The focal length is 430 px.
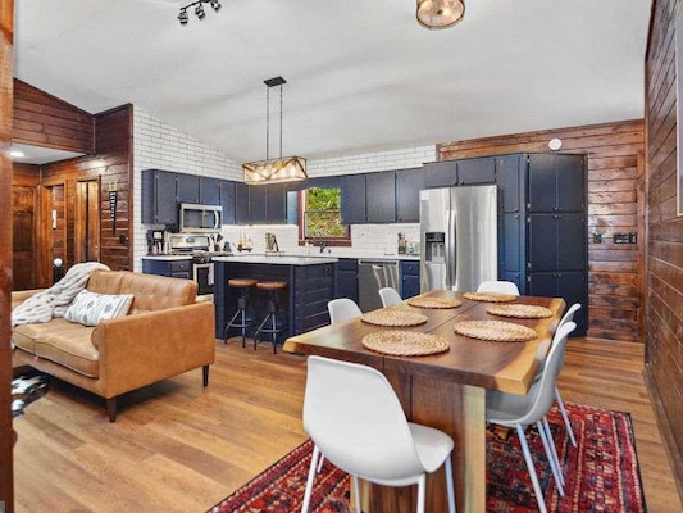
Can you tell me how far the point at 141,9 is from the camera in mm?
3764

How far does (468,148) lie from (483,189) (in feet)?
3.28

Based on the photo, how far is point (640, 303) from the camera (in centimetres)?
473

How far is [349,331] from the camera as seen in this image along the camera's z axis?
2.02 m

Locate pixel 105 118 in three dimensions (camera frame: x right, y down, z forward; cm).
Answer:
(-333, -195, 595)

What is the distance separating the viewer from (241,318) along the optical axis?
491 cm

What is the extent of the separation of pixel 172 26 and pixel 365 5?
186 cm

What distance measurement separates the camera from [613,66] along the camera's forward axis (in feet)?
12.6

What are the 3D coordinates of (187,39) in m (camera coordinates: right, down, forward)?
(-1.50, -2.12, 4.12)

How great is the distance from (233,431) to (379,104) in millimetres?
3954

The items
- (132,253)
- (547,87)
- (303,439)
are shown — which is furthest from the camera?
(132,253)

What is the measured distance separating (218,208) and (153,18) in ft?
9.80

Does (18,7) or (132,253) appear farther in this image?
(132,253)

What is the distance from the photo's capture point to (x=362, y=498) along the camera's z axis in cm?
186

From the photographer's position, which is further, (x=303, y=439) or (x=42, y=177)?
(x=42, y=177)

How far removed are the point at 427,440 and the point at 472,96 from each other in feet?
13.4

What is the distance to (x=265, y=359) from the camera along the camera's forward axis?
4100mm

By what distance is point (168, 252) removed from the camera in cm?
596

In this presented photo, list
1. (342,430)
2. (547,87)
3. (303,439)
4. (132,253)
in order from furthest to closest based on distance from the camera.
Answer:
1. (132,253)
2. (547,87)
3. (303,439)
4. (342,430)

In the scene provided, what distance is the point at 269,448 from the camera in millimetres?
2417

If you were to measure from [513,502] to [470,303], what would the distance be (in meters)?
1.21

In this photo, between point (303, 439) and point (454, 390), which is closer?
point (454, 390)

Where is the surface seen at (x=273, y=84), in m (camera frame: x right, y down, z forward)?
(-0.77, -1.94, 4.78)
